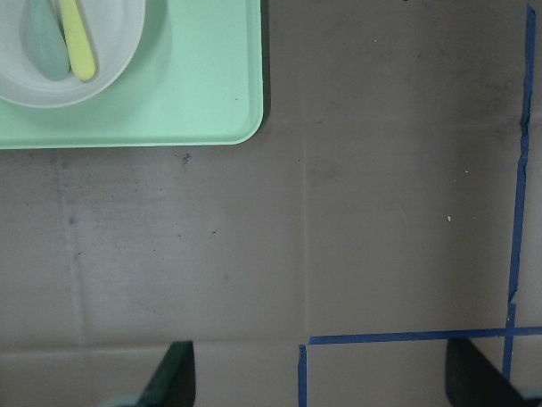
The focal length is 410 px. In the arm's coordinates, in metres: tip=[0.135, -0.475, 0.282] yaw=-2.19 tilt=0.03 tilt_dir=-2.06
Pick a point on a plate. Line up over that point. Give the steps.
Plate: at (111, 8)
Where the gripper would land: (292, 225)
Offset right in the picture: about -0.170 m
Offset up in the picture: about 0.219 m
Picture right, in the arm's axes = (cos(yaw), sin(yaw)) = (cos(-2.19), sin(-2.19)) = (-0.580, -0.814)
Picture up, in the arm's axes = (-sin(yaw), cos(yaw)) = (0.814, -0.580)
Move = offset right * picture right + offset up * picture up = -0.170 * (-0.580, -0.814) + 0.219 * (0.814, -0.580) = (0.277, 0.011) m
New position = tip + move = (0.135, -0.475) + (0.277, 0.011) = (0.412, -0.464) m
Length of the move = sqrt(0.277^2 + 0.011^2) = 0.277 m
Already lined up (within 0.02 m)? 0.277 >= 0.02, so no
